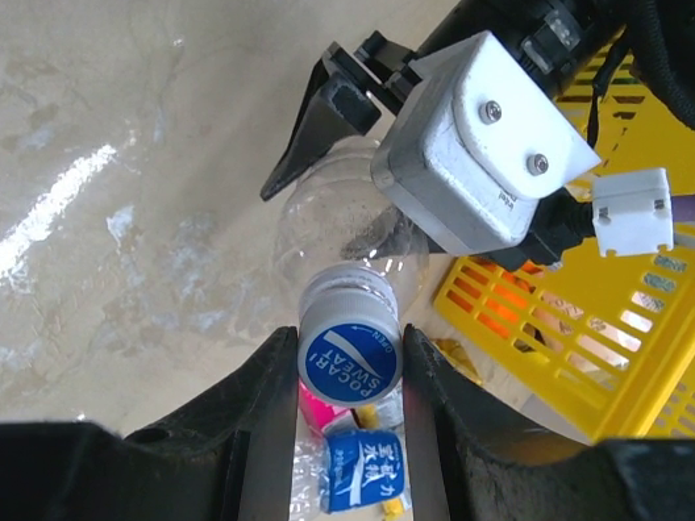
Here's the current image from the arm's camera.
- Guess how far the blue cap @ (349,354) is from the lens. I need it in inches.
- 5.4 inches
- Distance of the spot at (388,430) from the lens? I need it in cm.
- 48.9 centimetres
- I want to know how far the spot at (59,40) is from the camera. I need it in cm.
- 30.1 centimetres
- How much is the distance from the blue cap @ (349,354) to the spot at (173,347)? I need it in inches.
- 11.7 inches
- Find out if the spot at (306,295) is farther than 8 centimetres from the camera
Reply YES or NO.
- YES
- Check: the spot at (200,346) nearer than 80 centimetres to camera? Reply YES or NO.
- YES
